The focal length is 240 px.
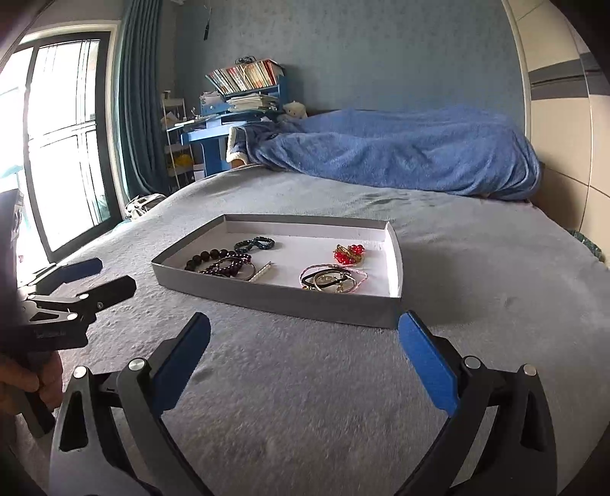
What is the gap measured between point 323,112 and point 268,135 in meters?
0.729

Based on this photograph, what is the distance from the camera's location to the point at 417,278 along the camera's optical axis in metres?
0.269

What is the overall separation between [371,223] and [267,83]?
1.595 metres

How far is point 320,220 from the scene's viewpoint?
1.217 ft

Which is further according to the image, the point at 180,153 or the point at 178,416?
the point at 180,153

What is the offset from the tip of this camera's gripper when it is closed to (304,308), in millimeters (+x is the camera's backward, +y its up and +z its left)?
(-83, -17, 0)

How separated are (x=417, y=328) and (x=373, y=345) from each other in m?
0.106

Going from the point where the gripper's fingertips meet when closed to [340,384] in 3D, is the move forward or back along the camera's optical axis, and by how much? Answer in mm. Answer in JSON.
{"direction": "forward", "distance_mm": 25}

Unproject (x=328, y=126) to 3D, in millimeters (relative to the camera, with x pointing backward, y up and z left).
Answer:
(-1085, 640, -136)

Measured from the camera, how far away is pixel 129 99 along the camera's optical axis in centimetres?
121.0

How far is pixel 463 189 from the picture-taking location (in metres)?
0.669

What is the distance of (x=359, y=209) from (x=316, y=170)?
19.06 inches

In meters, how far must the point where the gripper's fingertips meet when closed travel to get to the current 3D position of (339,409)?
0.078

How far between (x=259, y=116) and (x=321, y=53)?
2.518ft

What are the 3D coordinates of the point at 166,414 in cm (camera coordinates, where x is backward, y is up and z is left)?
(-12.1, -12.3, 10.2)

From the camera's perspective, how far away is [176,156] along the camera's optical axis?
188.0cm

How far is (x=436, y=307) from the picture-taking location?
0.217 metres

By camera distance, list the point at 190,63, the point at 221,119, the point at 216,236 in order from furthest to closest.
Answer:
the point at 190,63
the point at 221,119
the point at 216,236

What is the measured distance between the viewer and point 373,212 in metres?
0.488

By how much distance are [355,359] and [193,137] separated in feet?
6.015

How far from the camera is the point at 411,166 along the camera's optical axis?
2.496 ft

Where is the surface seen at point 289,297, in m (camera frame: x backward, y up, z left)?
(-0.209, -0.043, 0.011)

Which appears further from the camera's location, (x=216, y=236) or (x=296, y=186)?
(x=296, y=186)

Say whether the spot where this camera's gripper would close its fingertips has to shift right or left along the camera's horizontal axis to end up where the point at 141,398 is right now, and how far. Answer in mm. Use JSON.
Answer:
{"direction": "left", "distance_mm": 49}

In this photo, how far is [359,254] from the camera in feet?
1.032

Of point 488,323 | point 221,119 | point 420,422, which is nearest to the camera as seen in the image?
point 420,422
